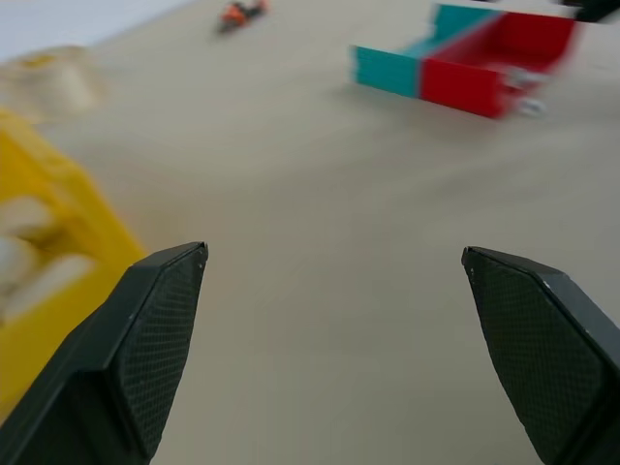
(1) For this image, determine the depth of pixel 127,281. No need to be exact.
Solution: 7 cm.
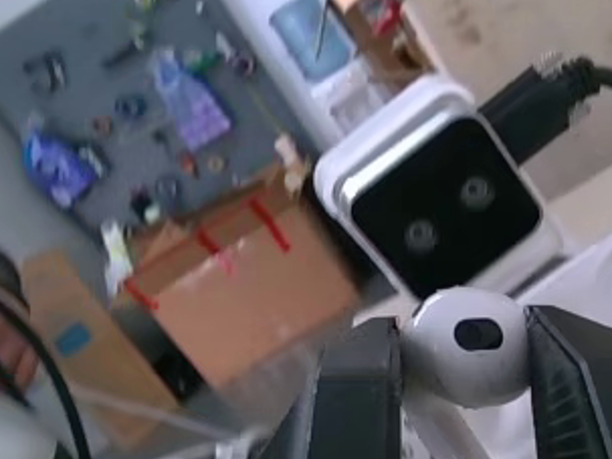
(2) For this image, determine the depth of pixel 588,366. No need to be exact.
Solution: 7 cm.
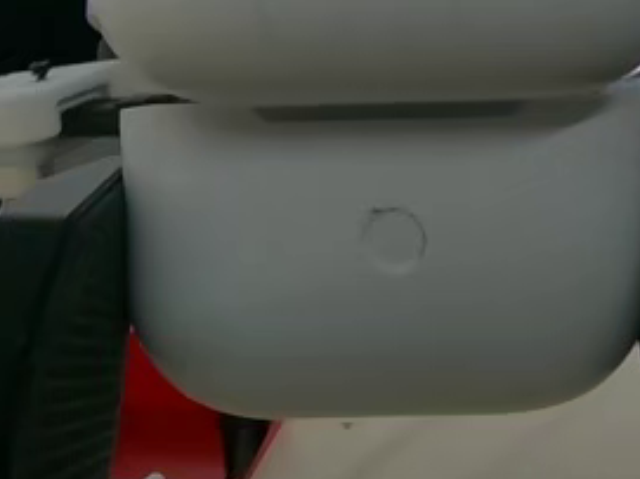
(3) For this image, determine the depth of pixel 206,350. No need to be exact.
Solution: 9 cm.
